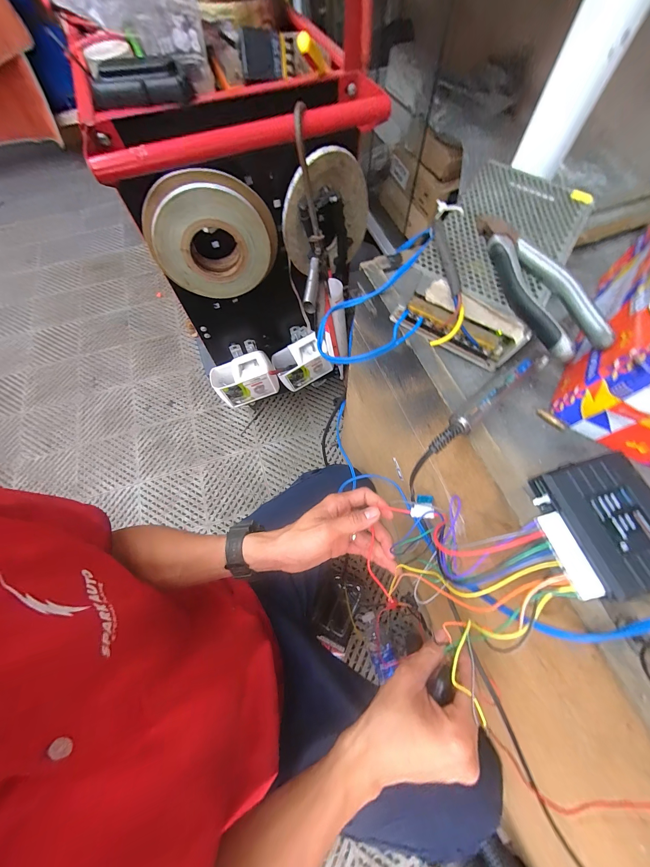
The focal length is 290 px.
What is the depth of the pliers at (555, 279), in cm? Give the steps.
Opposite edges: (481, 216), (597, 350)
Real span parallel to the image plane ≈ 14.4 cm
Span in the image = √((597 − 481)² + (350 − 216)²) = 177 px
Distance from the camera = focal length × real span ÷ span in the image = 290 × 14.4 ÷ 177 = 23.6 cm
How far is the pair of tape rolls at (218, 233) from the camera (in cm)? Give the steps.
Opposite edges: (142, 233), (277, 233)
Real span parallel to the image plane ≈ 20.5 cm
Span in the image = 277 − 142 = 135 px
Distance from the camera = focal length × real span ÷ span in the image = 290 × 20.5 ÷ 135 = 44.0 cm
